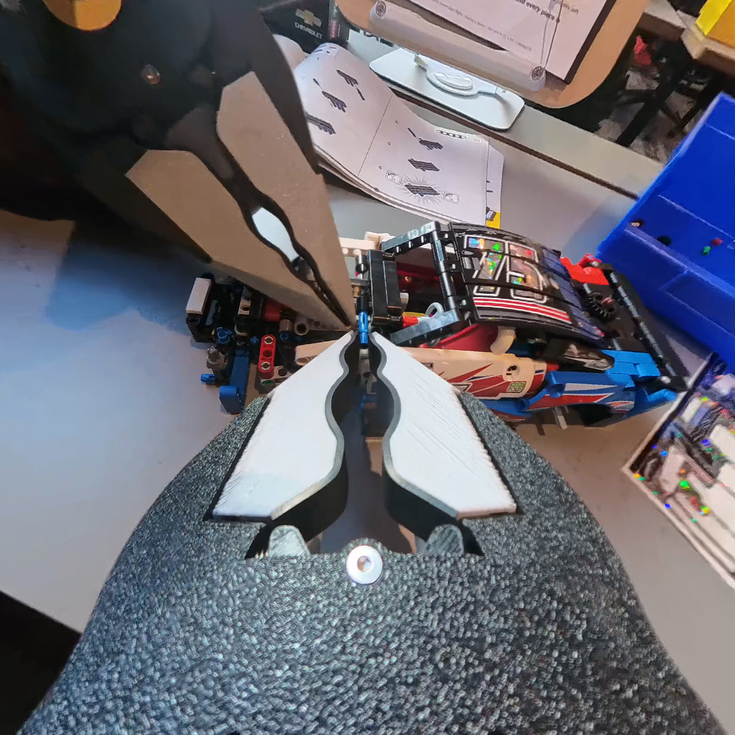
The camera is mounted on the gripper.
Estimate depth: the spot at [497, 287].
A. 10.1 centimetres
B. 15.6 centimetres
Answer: B
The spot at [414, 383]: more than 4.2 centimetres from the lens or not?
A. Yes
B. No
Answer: A
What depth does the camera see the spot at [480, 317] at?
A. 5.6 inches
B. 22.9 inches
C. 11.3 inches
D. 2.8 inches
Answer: A
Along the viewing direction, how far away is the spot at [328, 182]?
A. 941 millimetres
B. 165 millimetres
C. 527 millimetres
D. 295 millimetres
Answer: D
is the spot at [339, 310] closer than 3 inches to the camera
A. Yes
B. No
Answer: B
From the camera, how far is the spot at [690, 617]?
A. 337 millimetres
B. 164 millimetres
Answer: B
